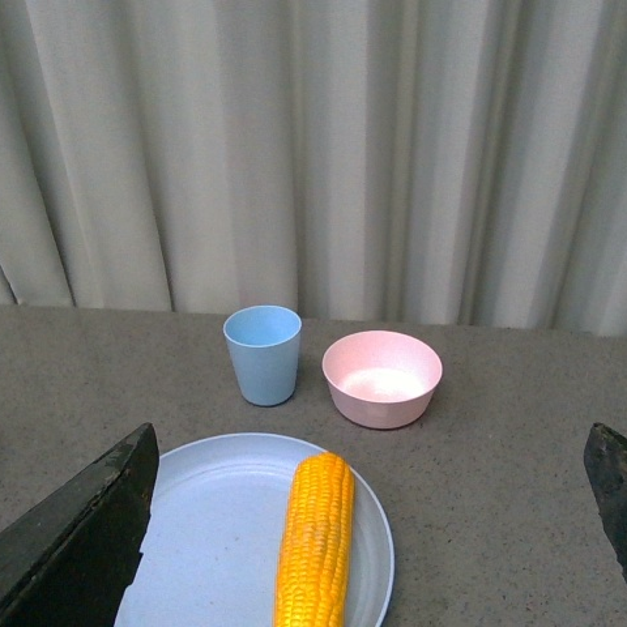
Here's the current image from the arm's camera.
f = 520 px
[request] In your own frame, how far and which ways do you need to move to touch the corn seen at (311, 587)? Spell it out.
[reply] one centimetre to the left; twenty-three centimetres down; twelve centimetres forward
